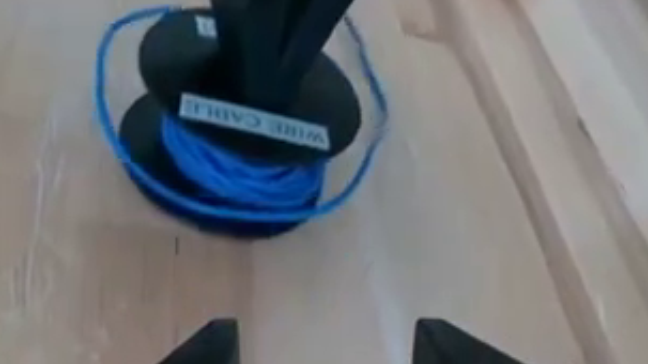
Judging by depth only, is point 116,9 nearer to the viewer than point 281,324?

nope

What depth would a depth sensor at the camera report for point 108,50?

241 millimetres

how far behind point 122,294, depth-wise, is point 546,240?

86 millimetres

